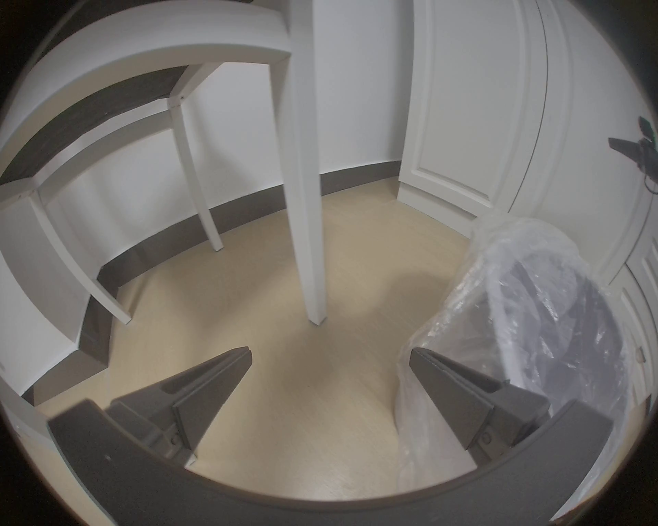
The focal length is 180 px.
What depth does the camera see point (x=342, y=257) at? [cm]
44.8
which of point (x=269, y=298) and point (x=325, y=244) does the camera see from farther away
point (x=325, y=244)
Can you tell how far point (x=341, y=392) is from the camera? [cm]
23.2
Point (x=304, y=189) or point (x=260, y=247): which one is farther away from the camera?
point (x=260, y=247)
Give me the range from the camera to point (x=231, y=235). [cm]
52.3
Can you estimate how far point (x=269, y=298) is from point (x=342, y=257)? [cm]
20.3
